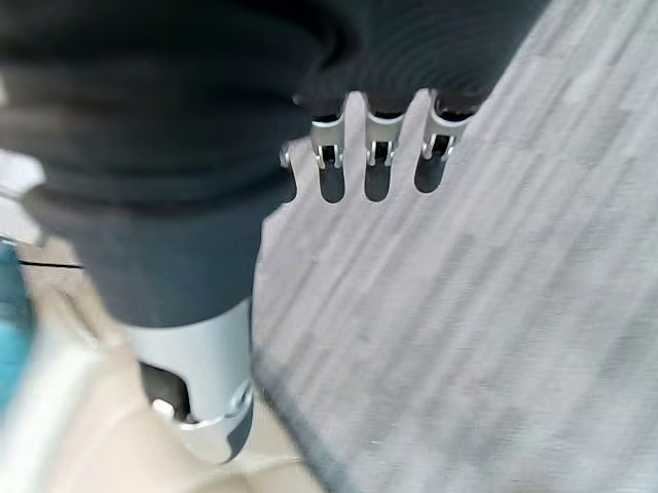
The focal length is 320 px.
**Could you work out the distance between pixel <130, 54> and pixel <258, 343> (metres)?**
0.954

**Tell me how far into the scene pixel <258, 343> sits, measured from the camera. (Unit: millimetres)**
945

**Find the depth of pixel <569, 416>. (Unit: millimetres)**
489

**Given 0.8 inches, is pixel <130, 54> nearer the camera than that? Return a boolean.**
False

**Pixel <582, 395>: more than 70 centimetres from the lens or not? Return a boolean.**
False

